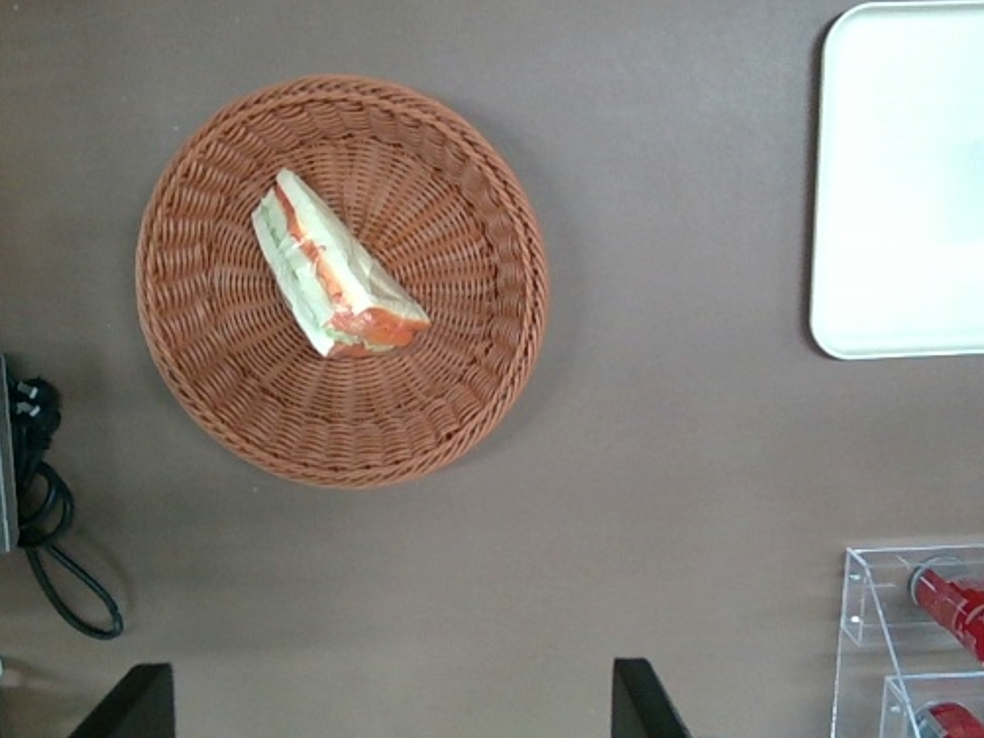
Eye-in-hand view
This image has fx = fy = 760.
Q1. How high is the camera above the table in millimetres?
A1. 601

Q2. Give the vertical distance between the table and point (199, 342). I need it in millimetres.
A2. 42

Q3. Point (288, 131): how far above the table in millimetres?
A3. 38

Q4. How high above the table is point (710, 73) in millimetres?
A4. 0

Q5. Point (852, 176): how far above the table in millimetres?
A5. 0

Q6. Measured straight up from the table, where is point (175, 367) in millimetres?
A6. 61

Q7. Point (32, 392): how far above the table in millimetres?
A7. 39

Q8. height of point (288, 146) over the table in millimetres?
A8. 29

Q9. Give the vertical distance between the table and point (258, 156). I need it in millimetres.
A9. 34

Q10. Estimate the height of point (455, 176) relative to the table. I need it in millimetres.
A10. 20

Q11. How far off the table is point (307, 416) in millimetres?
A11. 26

